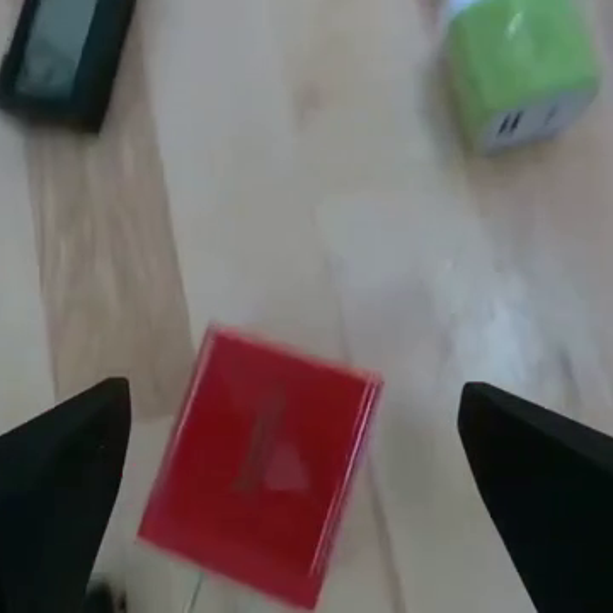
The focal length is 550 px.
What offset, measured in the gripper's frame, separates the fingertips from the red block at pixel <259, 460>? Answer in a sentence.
Move 0.8 centimeters to the left, 2.1 centimeters down and 1.0 centimeters forward.
